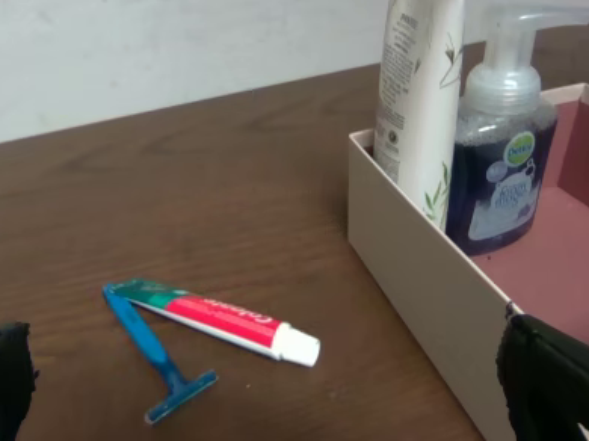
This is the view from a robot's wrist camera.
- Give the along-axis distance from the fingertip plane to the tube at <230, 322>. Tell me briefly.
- Close to 0.154 metres.
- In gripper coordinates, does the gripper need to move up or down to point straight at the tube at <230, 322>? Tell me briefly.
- You'd move down.
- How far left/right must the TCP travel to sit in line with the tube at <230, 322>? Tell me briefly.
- It comes to 0.015 metres left.
